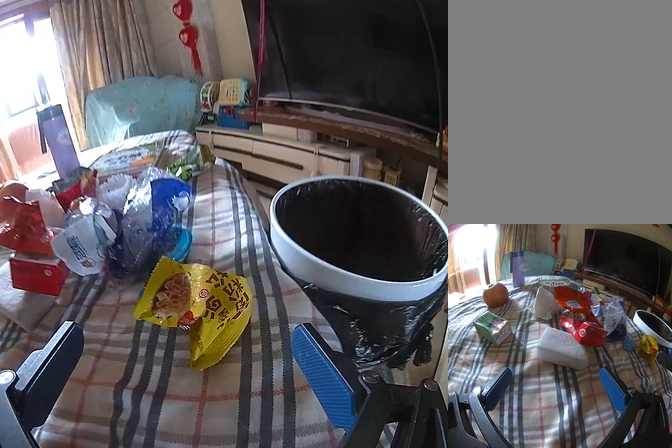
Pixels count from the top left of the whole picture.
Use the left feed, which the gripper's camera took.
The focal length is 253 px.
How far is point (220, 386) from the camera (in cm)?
13.4
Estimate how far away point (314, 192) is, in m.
0.277
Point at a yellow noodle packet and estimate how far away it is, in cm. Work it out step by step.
Position in the image: (202, 302)
Edge pixels: (146, 283), (240, 335)
Span in pixels = sqrt((240 - 146)^2 + (335 - 283)^2) = 107 px
Actual span ≈ 7.0 cm
Depth = focal length * actual span / span in pixels = 253 * 7.0 / 107 = 16.6 cm
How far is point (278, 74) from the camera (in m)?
1.120
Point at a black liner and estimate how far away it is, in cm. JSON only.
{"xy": [362, 240], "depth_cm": 27.6}
